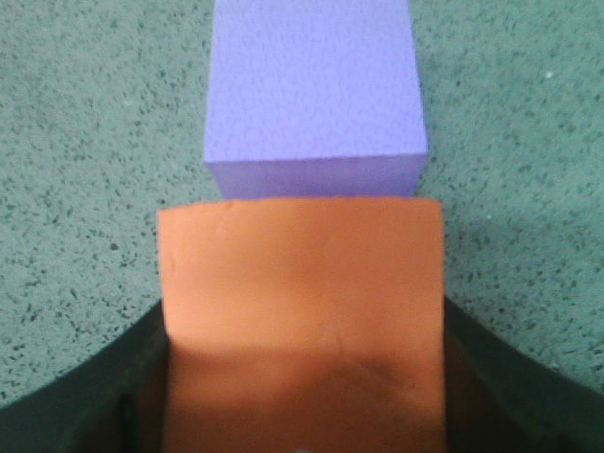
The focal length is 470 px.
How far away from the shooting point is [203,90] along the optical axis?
207 mm

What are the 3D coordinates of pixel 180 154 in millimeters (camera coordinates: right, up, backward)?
(-51, 30, -196)

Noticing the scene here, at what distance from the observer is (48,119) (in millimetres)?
207

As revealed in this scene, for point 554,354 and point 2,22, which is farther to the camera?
point 2,22

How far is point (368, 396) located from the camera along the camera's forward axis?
3.57 inches

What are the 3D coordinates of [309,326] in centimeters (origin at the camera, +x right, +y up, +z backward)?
(0.1, -1.9, -9.1)

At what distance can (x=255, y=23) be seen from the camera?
0.468 feet

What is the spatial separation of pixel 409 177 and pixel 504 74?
101 mm

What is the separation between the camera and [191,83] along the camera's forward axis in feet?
0.685

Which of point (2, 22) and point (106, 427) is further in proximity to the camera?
point (2, 22)

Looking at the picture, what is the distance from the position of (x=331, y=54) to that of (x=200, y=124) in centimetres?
8.4

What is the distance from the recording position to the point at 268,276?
0.091 m

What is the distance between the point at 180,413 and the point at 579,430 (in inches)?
2.60

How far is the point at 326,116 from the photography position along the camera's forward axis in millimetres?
128

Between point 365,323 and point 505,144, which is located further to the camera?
point 505,144

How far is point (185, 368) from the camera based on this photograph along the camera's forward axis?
91mm

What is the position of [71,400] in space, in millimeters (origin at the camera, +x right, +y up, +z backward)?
(-34, -25, -70)

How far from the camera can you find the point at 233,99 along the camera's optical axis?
0.133 meters

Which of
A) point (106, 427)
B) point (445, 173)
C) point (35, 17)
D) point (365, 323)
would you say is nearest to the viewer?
point (106, 427)

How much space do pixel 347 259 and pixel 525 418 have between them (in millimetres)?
39

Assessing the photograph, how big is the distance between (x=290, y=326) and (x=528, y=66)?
172 mm

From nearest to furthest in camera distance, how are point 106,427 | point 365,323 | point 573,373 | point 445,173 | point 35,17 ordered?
point 106,427
point 365,323
point 573,373
point 445,173
point 35,17

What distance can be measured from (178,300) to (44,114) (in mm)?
160
